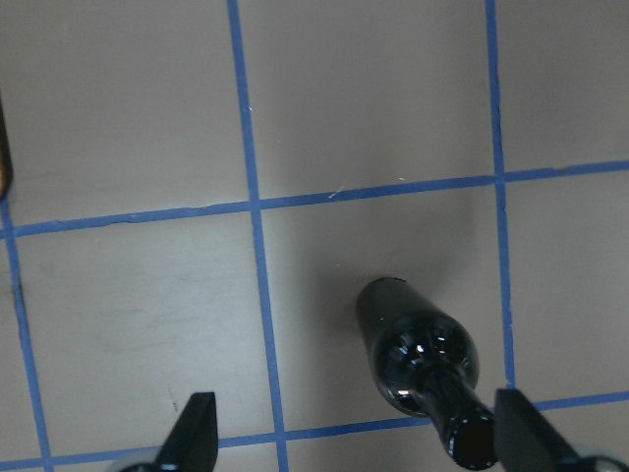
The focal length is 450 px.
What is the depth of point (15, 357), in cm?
45.3
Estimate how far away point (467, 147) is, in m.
0.442
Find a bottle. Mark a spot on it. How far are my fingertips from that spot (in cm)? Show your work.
Where the fingertips would meet: at (352, 400), depth: about 16.0 cm
Bottle: at (423, 354), depth: about 28.7 cm
Ahead = object depth - fingertip depth = 28.7 - 16.0 = 12.7 cm
Right of the fingertips: about 5.4 cm
Down from the fingertips: about 1.7 cm
Distance = sqrt(ahead^2 + right^2 + down^2) = sqrt(12.7^2 + 5.4^2 + 1.7^2) = 13.9 cm
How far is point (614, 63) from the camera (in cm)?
43.7
